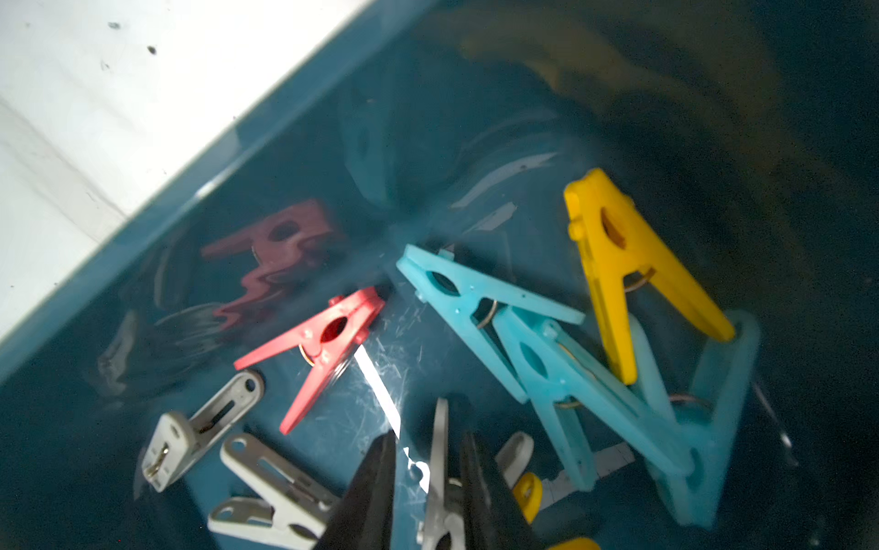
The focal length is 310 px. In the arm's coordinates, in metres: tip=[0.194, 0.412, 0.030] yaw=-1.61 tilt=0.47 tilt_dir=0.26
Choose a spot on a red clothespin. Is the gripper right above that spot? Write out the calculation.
Red clothespin: at (325, 346)
Where the gripper would land: (435, 444)
Error right in the picture ≈ -0.034 m
Error up in the picture ≈ 0.030 m
Picture right, in the arm's axes = (cos(yaw), sin(yaw)) = (cos(-1.61), sin(-1.61)) = (-0.039, -0.999)
Picture up, in the arm's axes = (-sin(yaw), cos(yaw)) = (0.999, -0.039)
Move = error right · picture right + error up · picture up = -0.034 · (-0.039, -0.999) + 0.030 · (0.999, -0.039) = (0.031, 0.033) m
Target = tip + move = (0.194, 0.412) + (0.031, 0.033) = (0.225, 0.445) m
Length of the move = √(0.031² + 0.033²) = 0.045 m
Lined up (within 0.02 m)? 0.045 ≥ 0.02, so no
